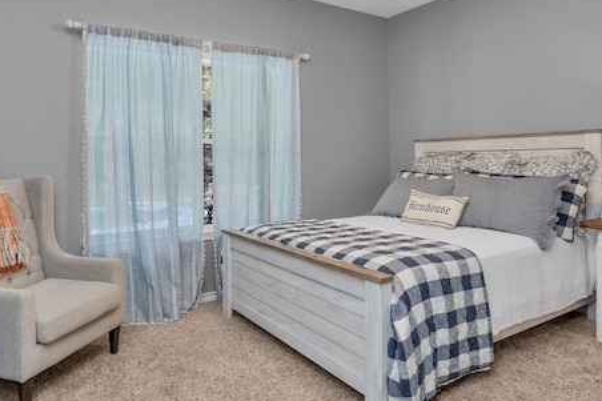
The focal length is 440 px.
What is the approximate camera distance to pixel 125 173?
2976 mm

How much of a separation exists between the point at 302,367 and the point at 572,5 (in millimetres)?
3091

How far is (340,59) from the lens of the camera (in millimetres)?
4162

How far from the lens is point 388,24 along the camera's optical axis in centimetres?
450

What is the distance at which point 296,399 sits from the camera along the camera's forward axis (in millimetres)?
2127

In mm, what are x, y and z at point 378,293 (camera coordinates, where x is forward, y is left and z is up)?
(1870, -321, -384)

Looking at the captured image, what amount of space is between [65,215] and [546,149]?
346 centimetres

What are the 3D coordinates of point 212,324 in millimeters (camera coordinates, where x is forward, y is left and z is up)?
(3054, 615, -847)

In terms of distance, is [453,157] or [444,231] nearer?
[444,231]

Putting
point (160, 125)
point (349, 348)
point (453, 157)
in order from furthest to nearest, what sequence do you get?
point (453, 157), point (160, 125), point (349, 348)

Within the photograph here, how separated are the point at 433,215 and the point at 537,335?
95 cm

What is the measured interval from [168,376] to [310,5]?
324 centimetres

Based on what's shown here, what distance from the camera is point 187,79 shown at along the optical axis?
321 centimetres

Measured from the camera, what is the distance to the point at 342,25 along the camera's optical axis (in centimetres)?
416

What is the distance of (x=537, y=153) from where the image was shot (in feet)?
11.0

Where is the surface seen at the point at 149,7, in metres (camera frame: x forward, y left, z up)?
(3.10, 1.12, 1.43)

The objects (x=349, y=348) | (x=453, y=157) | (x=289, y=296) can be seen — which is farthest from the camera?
(x=453, y=157)

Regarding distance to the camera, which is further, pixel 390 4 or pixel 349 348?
pixel 390 4

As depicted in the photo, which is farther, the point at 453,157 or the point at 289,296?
the point at 453,157

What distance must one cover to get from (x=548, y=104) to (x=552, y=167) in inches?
21.7

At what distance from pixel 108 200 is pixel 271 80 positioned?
164 cm

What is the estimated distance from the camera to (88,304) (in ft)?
7.29

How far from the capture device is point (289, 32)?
3.81m
